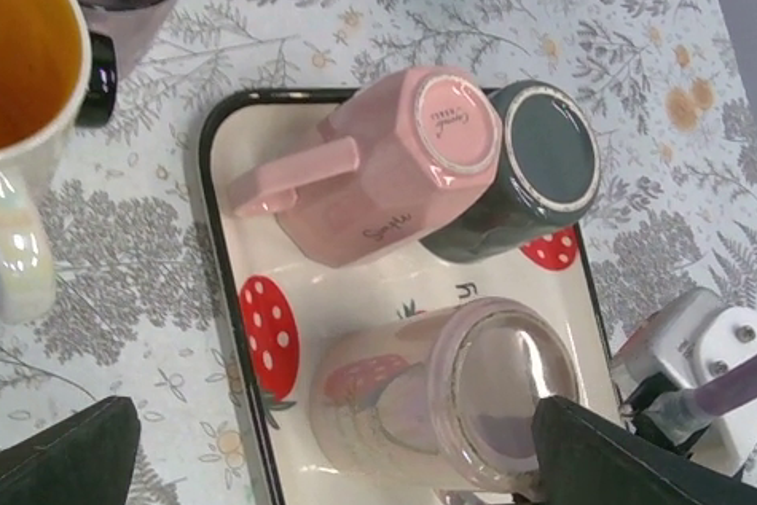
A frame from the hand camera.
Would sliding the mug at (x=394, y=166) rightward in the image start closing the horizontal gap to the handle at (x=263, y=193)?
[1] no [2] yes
1
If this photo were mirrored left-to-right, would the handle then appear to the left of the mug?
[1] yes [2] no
2
